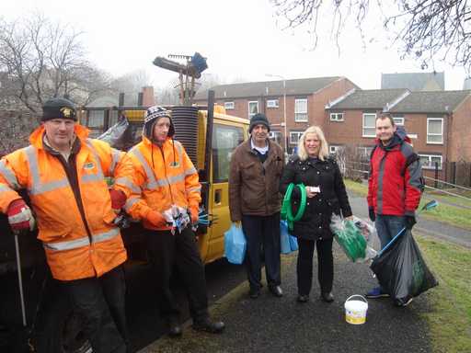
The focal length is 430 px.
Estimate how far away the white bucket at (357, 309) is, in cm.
380.5
